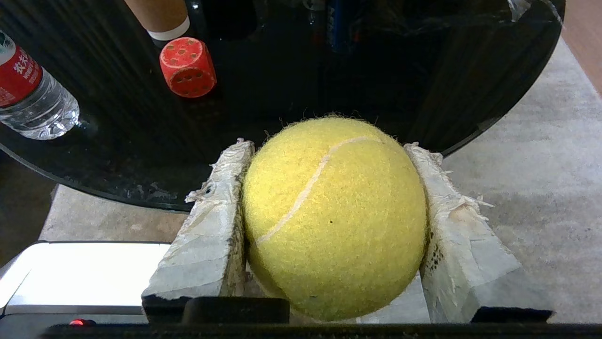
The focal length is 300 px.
Input: narrower than 100 millimeters, the red die?
Output: yes
Input: Find the depth of the black round counter. [millimetres]
Output: around 354 millimeters
Input: Compute the depth of the red die in camera coordinates. [millimetres]
Output: around 318 millimeters
